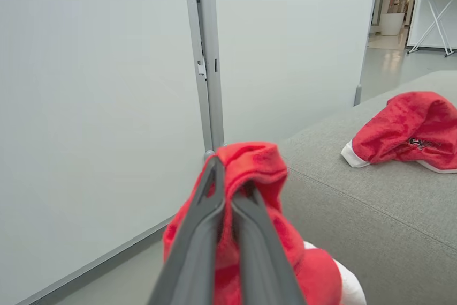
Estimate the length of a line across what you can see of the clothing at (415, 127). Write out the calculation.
Actual size ≈ 11.1 cm
Opposite edges: (413, 161), (418, 92)
Size in pixels = √((418 − 413)² + (161 − 92)²) = 69 px
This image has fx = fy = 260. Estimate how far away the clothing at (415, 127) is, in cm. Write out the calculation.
Depth = focal length × actual size / size in pixels = 260 × 11.1 / 69 = 41.8 cm
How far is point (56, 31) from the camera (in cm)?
46.0
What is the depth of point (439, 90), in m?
0.742
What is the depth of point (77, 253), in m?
0.616
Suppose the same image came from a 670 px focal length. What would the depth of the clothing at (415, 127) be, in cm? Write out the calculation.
Depth = focal length × actual size / size in pixels = 670 × 11.1 / 69 = 107.8 cm
